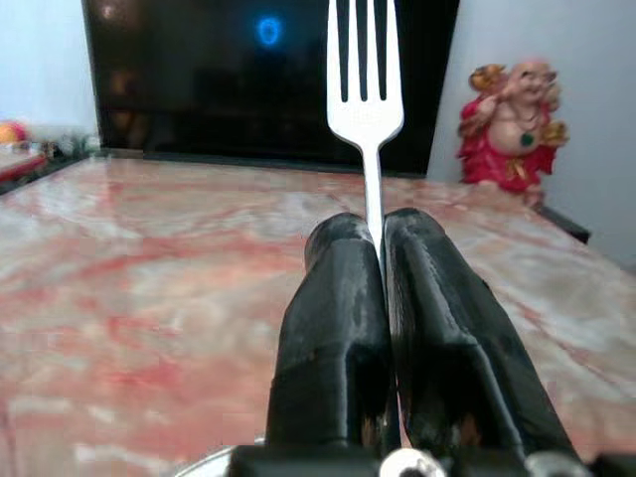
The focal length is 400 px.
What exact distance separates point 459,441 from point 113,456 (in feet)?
0.73

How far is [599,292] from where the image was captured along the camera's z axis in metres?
0.45

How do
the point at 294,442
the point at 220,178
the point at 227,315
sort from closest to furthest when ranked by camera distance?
1. the point at 294,442
2. the point at 227,315
3. the point at 220,178

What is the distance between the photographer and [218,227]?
0.53m

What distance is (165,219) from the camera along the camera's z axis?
1.778 ft

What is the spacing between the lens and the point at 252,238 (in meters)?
0.51

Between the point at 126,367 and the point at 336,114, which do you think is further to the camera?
the point at 126,367

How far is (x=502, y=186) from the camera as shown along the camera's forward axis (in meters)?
1.20

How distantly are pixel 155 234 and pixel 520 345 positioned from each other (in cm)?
48.9

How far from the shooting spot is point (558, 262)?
1.698 feet

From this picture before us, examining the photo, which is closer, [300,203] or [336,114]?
[336,114]

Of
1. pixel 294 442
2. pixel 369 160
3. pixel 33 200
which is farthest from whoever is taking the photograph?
pixel 33 200

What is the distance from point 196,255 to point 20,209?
286 mm

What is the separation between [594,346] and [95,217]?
0.58 meters

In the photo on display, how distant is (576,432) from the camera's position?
0.26 m

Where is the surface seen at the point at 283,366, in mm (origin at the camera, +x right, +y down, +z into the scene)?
(-6, 22, 69)

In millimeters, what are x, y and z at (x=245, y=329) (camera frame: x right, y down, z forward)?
(-59, 78, 336)

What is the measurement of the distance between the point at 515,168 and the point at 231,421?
3.898 feet

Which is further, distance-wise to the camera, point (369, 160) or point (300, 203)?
point (300, 203)

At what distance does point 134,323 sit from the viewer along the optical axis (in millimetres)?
332

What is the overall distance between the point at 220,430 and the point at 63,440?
0.289 ft

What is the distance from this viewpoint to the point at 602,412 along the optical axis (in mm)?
282

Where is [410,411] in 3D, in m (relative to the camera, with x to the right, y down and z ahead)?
(0.017, 0.032, 0.073)
